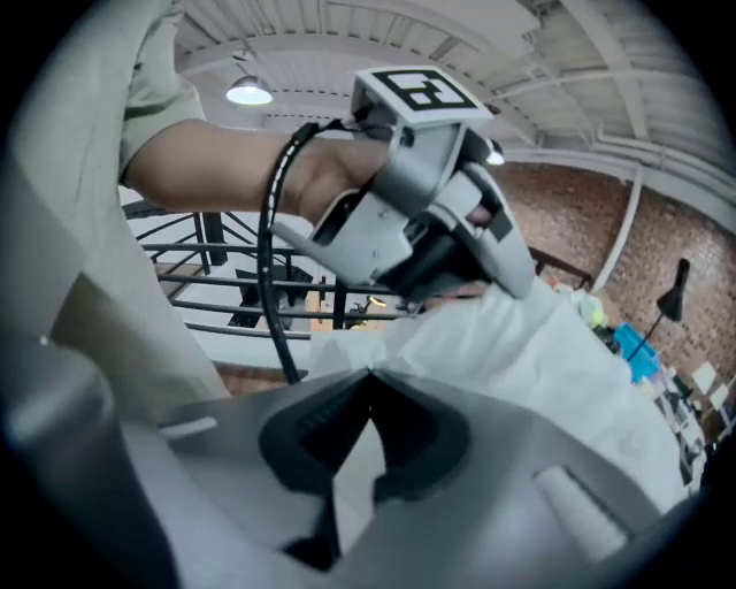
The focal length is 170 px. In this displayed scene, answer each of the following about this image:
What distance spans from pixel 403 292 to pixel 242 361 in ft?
4.175

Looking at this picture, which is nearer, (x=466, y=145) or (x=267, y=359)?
(x=466, y=145)

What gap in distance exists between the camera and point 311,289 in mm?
806

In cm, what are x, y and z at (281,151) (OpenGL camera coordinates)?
(-7.6, 11.5, -11.6)

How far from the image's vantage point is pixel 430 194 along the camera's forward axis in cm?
9.4

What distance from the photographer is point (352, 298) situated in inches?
219.47

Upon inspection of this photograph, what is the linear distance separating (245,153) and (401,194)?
0.485ft

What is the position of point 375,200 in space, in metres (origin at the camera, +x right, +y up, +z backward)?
(0.004, 0.055, -0.104)

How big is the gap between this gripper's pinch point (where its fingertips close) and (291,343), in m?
1.065

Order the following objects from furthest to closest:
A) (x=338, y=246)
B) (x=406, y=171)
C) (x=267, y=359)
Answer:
(x=267, y=359), (x=338, y=246), (x=406, y=171)

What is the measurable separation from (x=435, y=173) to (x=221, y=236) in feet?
7.791

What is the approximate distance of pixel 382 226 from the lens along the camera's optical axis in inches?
4.25

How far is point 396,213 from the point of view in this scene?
0.346 ft

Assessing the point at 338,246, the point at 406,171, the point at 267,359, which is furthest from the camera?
the point at 267,359

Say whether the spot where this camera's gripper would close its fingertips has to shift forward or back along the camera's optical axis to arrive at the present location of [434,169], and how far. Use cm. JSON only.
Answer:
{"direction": "back", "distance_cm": 1.9}

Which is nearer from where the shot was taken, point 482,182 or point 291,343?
point 482,182

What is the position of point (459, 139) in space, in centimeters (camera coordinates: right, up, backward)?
(5.6, 9.1, -8.1)

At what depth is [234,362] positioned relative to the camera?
3.044 ft

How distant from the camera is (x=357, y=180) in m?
0.114

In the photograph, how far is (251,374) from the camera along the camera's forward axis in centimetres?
90.8

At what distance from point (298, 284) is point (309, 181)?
75.1 centimetres

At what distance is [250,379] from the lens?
0.896m

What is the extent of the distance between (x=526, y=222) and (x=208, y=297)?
464.6cm

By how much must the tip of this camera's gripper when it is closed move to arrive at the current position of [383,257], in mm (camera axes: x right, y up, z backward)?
(16, 72, -6)

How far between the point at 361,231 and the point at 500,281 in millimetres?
115

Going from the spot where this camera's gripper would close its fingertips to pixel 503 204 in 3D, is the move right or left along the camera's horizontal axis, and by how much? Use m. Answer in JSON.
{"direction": "right", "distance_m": 0.105}
